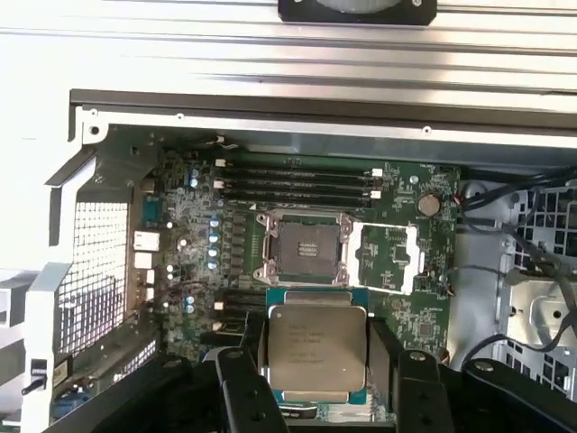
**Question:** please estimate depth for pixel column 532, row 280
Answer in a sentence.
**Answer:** The depth is 10.5 inches.

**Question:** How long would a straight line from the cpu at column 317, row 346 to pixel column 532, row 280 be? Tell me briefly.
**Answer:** approx 8.0 inches

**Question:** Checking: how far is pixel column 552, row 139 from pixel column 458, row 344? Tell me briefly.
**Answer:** 9.6 inches or so.

